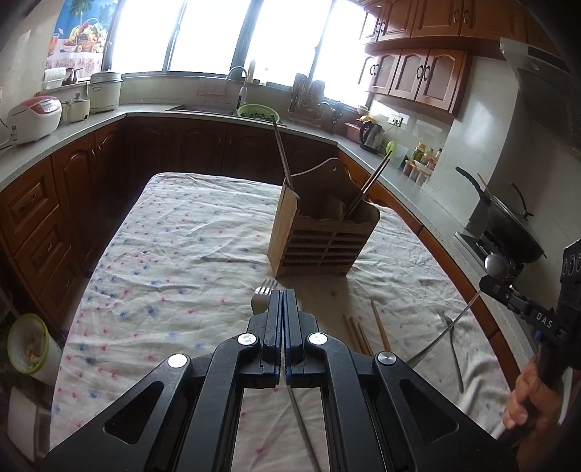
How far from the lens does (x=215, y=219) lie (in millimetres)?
434

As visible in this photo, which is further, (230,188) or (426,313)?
(230,188)

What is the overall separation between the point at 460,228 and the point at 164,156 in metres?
1.691

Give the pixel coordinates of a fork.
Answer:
(262,296)

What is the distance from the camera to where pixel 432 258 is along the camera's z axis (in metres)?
0.544

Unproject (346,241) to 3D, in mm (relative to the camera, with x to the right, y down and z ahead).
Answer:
(105, 6, 343)

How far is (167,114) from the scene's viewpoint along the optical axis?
109.3 centimetres

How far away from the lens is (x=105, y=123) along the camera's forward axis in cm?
82.9

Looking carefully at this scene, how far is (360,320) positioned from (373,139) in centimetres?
150.1

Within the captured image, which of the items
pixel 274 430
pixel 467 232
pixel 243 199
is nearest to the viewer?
pixel 274 430

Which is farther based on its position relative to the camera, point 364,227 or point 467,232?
point 467,232

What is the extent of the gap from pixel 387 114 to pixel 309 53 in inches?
35.90

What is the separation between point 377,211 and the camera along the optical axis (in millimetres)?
330

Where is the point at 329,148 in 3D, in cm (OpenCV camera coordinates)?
(33.0, -59.9, 138.7)

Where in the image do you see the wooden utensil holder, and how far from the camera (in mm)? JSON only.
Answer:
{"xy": [319, 236], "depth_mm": 320}

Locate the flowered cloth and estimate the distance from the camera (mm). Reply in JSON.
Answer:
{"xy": [174, 254], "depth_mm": 332}

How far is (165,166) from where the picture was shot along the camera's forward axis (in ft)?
4.299

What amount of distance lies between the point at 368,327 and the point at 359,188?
230 mm

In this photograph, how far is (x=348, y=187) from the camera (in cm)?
35.4

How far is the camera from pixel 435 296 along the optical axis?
410 millimetres
